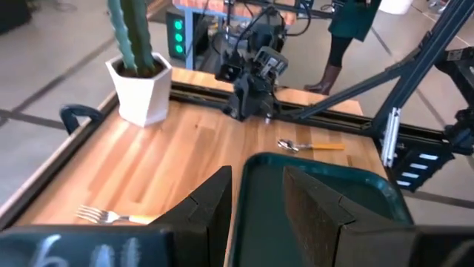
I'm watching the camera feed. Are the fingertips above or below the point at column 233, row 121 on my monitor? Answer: below
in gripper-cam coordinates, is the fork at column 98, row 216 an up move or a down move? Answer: down
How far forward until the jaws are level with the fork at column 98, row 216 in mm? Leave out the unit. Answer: 261
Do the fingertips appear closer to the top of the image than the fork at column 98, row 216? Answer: yes
